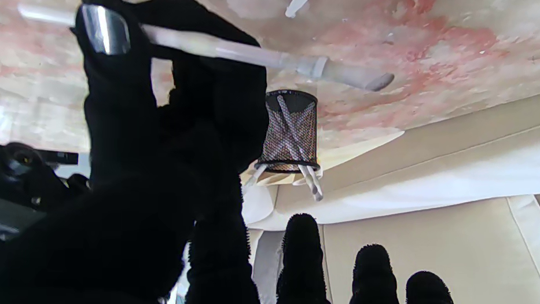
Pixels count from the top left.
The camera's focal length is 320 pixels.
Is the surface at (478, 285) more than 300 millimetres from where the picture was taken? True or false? True
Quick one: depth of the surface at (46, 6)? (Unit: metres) 0.273 metres
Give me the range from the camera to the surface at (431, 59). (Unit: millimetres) 335 millimetres
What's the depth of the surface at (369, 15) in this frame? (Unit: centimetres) 26.7 centimetres
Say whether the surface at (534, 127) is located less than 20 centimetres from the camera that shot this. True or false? False
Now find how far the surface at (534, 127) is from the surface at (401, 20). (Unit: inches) 10.9 inches
